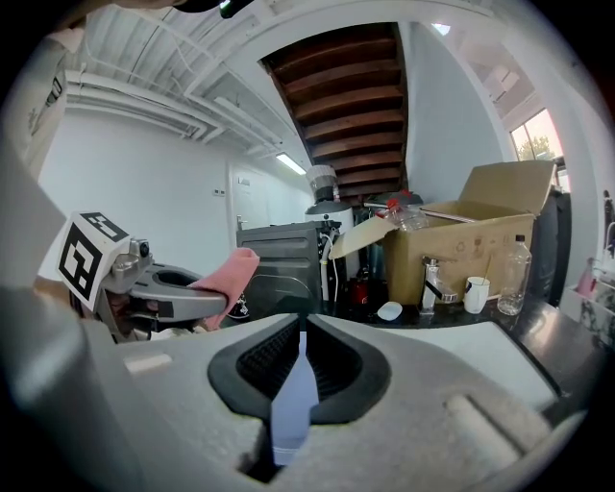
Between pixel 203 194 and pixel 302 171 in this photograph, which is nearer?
pixel 203 194

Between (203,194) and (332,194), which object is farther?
(203,194)

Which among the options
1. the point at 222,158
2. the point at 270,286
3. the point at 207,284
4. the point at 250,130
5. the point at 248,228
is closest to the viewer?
the point at 207,284

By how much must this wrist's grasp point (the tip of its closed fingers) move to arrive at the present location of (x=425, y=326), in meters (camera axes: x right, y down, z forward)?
(0.328, 0.162, 0.182)

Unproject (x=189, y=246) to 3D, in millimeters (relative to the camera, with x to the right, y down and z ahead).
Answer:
(-1453, 20, 1583)

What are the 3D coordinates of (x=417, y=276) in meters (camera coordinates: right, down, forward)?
(0.347, 0.096, 0.374)

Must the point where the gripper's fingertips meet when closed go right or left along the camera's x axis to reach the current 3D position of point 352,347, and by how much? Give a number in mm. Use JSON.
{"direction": "right", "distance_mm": 29}

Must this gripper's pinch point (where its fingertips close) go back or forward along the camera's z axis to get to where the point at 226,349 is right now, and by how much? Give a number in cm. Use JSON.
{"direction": "back", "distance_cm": 5.6}

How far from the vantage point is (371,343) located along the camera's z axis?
0.058m

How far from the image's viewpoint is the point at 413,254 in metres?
0.368

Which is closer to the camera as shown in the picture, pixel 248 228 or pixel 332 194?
pixel 332 194

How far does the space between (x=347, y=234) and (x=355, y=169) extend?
157.9cm

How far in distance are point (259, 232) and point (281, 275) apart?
249 millimetres

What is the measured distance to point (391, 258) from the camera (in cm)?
49.1

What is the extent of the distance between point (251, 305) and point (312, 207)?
1103 millimetres

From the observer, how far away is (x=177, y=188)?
139.0 cm

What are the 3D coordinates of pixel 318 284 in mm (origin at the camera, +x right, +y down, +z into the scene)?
(67, 183, 649)

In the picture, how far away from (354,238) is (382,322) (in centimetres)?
32.4

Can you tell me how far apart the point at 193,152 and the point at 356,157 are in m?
2.210

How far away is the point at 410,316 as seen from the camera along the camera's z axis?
0.338 meters

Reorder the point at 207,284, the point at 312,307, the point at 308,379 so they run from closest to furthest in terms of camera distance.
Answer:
the point at 207,284 → the point at 308,379 → the point at 312,307

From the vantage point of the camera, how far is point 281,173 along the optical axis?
346.0 centimetres

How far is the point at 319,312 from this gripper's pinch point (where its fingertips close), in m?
0.372

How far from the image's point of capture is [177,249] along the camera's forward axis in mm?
1431

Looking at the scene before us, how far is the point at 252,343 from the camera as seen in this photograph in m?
0.059

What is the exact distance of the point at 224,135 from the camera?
6.059 ft

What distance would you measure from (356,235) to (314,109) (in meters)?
1.537
